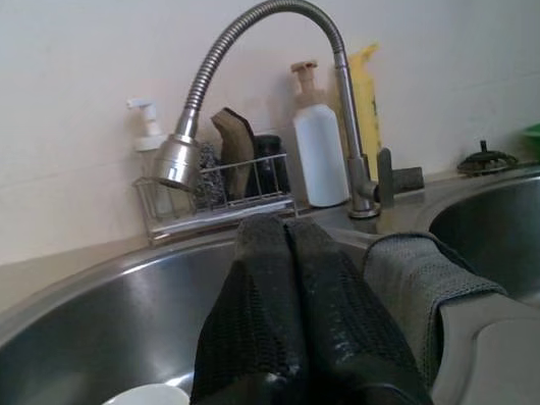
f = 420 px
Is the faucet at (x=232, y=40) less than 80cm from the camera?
Yes.
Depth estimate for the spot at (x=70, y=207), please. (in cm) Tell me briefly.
I'd say 57.2cm.
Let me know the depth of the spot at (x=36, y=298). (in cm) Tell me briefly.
I'd say 43.4cm.
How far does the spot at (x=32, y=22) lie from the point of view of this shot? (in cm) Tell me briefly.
Its depth is about 51.9cm.
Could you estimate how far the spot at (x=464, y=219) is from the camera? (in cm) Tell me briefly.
The depth is 49.8cm.
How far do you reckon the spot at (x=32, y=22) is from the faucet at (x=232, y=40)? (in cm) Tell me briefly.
approx 32.5cm
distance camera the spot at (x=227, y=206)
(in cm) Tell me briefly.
52.8cm from the camera.
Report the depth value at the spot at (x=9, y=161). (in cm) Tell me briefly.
Estimated at 55.0cm.
